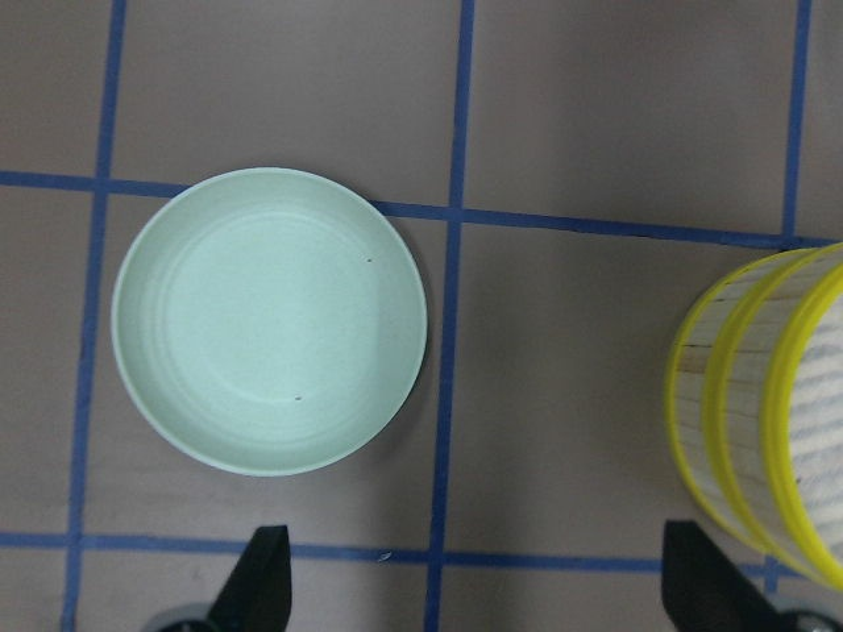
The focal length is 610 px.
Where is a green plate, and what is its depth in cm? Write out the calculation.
Position in the image: (270, 312)
Edges: (115, 347), (423, 296)
Apparent size = sqrt((423 - 115)**2 + (347 - 296)**2) = 312 px
Real size ~ 19.9 cm
Distance = focal length * real size / apparent size = 610 * 19.9 / 312 = 38.9 cm
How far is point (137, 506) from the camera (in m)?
0.409
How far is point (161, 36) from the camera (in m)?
0.420
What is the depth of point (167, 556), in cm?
41.0
